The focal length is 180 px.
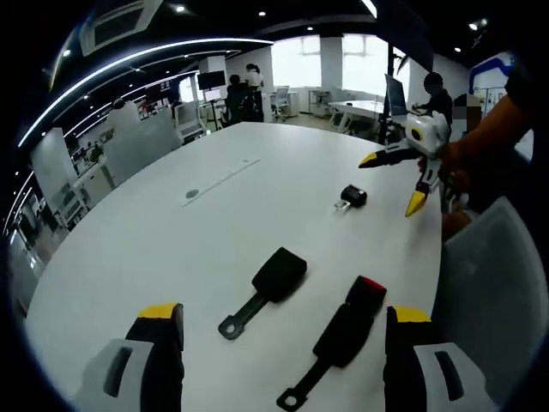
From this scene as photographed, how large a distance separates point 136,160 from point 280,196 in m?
0.868

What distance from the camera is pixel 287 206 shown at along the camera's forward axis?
0.393 metres

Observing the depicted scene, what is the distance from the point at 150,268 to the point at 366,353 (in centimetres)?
40.1

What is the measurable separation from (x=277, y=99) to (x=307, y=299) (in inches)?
173.62

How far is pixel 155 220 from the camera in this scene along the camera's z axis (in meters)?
0.385

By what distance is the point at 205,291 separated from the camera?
257 mm

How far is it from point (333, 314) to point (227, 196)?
351mm

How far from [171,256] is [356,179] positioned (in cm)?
48.3

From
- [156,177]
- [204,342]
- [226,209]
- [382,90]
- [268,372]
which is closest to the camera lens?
[268,372]

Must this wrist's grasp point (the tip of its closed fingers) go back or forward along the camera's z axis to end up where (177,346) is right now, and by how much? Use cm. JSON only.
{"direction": "back", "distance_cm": 5.5}

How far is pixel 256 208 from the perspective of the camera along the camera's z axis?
15.54 inches

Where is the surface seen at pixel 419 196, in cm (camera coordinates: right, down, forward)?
(22.9, -3.7, 23.9)

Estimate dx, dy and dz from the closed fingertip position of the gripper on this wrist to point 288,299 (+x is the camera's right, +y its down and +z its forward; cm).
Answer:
(0.6, 5.9, 13.0)

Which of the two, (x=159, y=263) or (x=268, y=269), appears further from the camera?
(x=159, y=263)

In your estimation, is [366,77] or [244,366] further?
[366,77]

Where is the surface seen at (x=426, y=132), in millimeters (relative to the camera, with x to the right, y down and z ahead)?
(245, -145, 208)

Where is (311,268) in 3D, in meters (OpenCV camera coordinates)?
(0.048, 0.080, 0.281)

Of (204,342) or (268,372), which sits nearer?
(268,372)

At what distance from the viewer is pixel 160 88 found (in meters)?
2.733

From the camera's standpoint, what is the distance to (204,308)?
0.235 m

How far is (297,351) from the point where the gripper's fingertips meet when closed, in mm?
137

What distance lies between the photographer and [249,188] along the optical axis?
0.452 meters

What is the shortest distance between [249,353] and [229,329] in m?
0.044

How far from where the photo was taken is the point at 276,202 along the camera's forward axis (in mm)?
402

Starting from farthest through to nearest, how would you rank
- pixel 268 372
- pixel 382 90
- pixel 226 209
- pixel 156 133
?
pixel 382 90
pixel 156 133
pixel 226 209
pixel 268 372

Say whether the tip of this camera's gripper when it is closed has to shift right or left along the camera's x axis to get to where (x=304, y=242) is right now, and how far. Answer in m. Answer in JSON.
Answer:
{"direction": "right", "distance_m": 0.036}

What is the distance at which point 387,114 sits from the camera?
0.724 m
